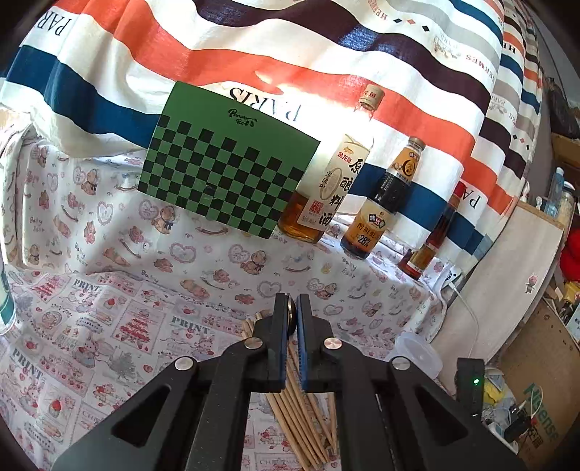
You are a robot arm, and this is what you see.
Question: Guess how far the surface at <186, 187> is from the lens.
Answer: 22.0cm

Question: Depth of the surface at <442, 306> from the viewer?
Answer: 45.1cm

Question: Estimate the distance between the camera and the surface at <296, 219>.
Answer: 30.2cm

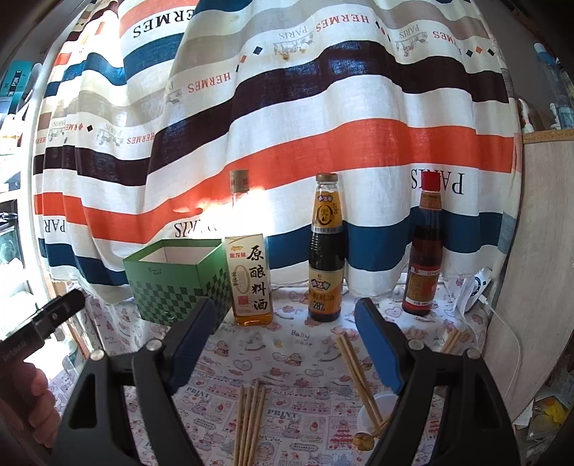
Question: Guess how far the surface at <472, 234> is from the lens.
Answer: 26.0cm

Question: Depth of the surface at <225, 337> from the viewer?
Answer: 34.7cm

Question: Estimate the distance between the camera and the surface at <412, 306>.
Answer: 33.4cm

